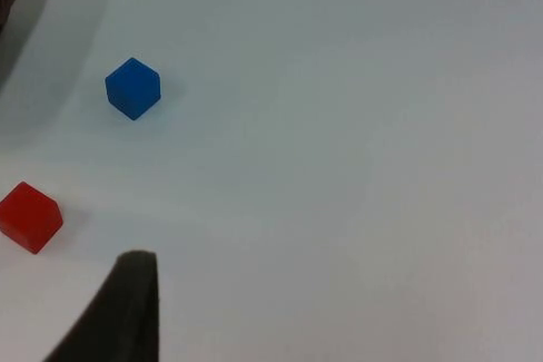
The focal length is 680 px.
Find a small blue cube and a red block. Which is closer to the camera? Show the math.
Small blue cube: pixel (134, 84), depth ~ 49.1 cm
Red block: pixel (27, 216), depth ~ 42.2 cm
Depths: 42.2 < 49.1
Closer: red block
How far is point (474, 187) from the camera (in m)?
0.459
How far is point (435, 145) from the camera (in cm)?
48.3
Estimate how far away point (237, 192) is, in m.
0.462
